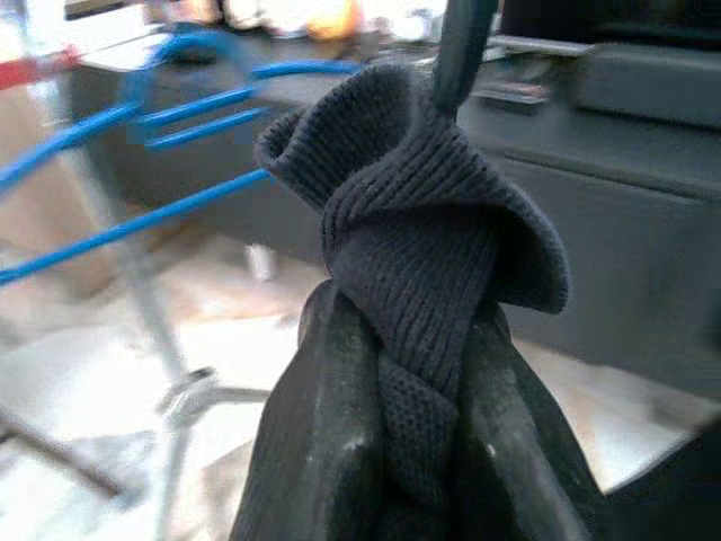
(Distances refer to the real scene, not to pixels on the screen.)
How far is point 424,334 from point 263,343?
2.813 feet

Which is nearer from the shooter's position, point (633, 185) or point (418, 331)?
point (418, 331)

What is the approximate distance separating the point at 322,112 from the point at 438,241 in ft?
0.090

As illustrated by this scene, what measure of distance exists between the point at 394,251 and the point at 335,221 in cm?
1.2

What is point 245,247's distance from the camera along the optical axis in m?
1.082

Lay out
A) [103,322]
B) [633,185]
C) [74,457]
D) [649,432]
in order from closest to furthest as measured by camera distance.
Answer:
[633,185] < [74,457] < [649,432] < [103,322]

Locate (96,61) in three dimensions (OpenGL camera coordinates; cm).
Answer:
(-49.5, 38.2, -82.8)

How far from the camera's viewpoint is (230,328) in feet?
2.986

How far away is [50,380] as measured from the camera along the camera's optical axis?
2.745ft

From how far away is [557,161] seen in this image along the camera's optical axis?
507 mm

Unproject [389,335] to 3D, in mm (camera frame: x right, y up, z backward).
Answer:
(3, -9, -63)

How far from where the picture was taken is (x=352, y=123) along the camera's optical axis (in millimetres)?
72

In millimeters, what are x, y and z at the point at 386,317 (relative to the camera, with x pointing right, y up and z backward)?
(3, -7, -63)

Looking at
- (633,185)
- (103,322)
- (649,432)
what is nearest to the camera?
(633,185)

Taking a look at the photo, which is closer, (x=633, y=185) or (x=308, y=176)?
(x=308, y=176)

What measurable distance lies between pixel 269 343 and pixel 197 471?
257 mm

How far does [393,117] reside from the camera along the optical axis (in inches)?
2.78

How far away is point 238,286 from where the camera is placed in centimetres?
99.1

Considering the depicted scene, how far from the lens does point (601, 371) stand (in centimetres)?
84.8

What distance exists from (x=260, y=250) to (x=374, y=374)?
1038mm

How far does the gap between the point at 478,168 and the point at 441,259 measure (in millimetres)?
14

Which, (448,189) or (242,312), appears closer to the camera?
(448,189)

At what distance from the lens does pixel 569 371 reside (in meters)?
0.844
